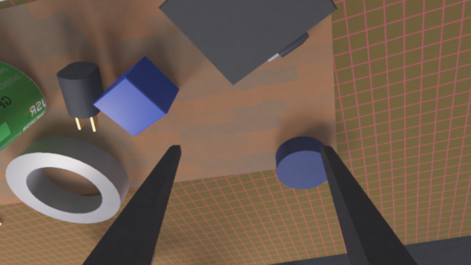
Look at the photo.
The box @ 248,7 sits 6.4 cm from the gripper's fingertips.
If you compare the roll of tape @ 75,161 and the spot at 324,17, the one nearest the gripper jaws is the spot at 324,17.
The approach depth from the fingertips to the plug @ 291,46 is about 11.2 cm.
